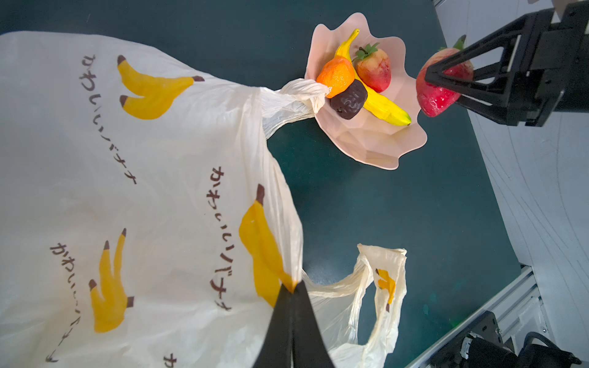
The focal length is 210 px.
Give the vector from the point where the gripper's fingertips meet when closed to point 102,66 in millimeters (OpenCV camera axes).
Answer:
(-122, -121, 39)

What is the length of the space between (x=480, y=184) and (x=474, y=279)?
0.218 m

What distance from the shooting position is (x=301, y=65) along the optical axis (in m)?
0.373

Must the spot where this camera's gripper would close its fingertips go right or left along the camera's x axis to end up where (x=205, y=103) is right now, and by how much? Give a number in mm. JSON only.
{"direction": "left", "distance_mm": 51}

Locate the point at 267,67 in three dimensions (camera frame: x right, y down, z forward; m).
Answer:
(-0.041, -0.181, 0.348)

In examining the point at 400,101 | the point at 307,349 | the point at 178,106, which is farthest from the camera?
the point at 400,101

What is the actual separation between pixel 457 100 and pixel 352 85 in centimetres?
14.8

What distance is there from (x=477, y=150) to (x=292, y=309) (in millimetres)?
673

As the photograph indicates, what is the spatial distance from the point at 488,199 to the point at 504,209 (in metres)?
0.089

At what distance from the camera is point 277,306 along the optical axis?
78mm

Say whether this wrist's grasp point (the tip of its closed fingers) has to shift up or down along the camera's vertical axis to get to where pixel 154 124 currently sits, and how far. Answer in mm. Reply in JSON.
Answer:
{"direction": "up", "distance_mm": 85}

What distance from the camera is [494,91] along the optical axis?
18.6cm

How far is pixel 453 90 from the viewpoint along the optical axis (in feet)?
0.689

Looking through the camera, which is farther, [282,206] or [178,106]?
[178,106]

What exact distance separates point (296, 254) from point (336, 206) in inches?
10.84

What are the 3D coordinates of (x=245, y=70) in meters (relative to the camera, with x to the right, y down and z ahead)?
(-0.075, -0.167, 0.332)

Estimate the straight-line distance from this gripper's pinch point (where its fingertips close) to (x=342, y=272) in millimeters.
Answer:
273

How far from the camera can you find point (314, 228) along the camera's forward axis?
33.4cm

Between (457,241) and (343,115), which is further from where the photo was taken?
(457,241)

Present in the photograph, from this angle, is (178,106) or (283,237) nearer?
(283,237)

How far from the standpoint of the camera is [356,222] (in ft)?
1.194

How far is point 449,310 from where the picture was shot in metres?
0.408

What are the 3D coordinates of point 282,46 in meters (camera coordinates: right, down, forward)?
(-0.016, -0.225, 0.365)

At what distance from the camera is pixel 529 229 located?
1.716ft

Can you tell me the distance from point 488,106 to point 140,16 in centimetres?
43.6

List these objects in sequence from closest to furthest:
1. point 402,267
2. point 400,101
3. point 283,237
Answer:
point 283,237
point 402,267
point 400,101

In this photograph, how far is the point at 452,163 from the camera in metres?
0.487
